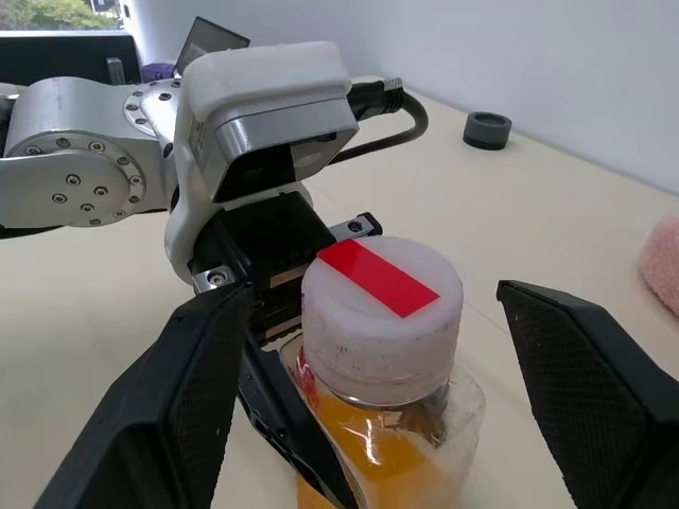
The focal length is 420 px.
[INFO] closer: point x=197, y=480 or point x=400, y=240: point x=197, y=480
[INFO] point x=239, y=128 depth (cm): 10.8
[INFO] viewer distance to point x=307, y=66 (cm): 11.7
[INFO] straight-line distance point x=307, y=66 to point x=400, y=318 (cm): 7.4
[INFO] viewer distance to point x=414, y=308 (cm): 10.0
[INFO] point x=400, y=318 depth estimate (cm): 9.7
